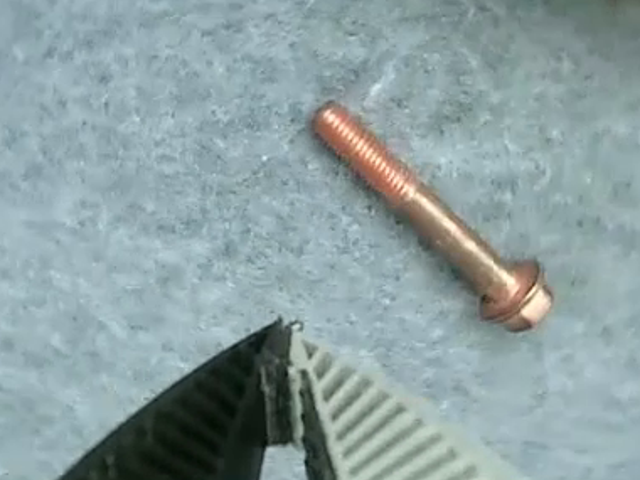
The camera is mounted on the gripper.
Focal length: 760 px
The distance between the camera and the point at (x=576, y=226) comes out to 19.2 cm.
The point at (x=2, y=278) appears at a camera distance of 20.3 cm.
From the point at (x=386, y=292) to the point at (x=507, y=90) it is 6.0 cm.
The distance between the lens and the point at (x=492, y=391) is 21.3 cm.
The distance separating the point at (x=71, y=364) and the point at (x=83, y=78) is roughly 8.1 cm.
